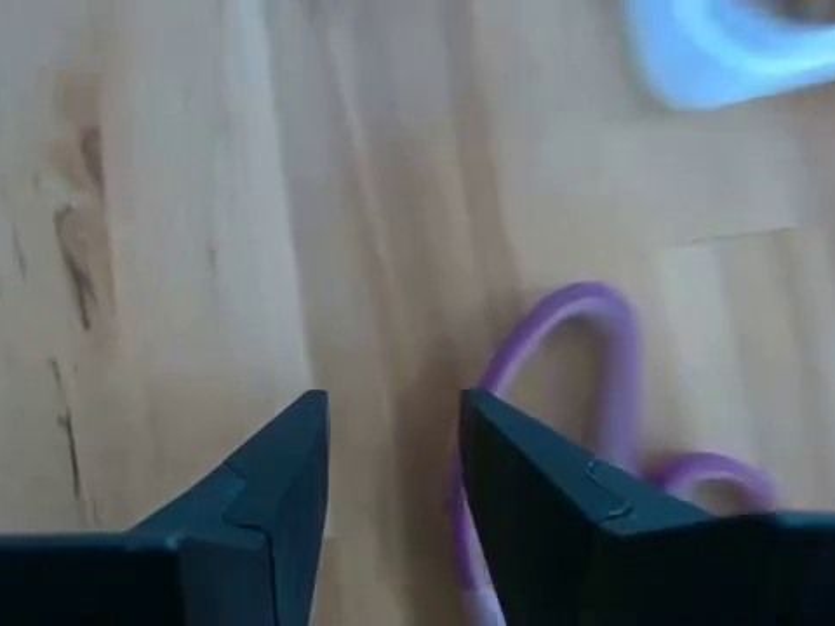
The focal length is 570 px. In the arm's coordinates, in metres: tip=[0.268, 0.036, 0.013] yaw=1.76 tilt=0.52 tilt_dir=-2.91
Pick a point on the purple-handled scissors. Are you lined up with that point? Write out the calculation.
Purple-handled scissors: at (566, 409)
Spot straight below the gripper: (388, 409)
Offset right in the image ≈ 0.042 m
Offset up in the image ≈ 0.000 m
Image right, in the arm's axes = (cos(yaw), sin(yaw)) = (cos(1.76), sin(1.76)) = (-0.188, 0.982)
Image up, in the arm's axes = (-sin(yaw), cos(yaw)) = (-0.982, -0.188)
Move = offset right · image right + offset up · image up = 0.042 · (-0.188, 0.982) + 0.000 · (-0.982, -0.188) = (-0.008, 0.041) m
New position = tip + move = (0.268, 0.036) + (-0.008, 0.041) = (0.260, 0.077) m
Distance to move = √((-0.008)² + 0.041²) = 0.042 m
Lined up (within 0.02 m)? 0.042 ≥ 0.02, so no
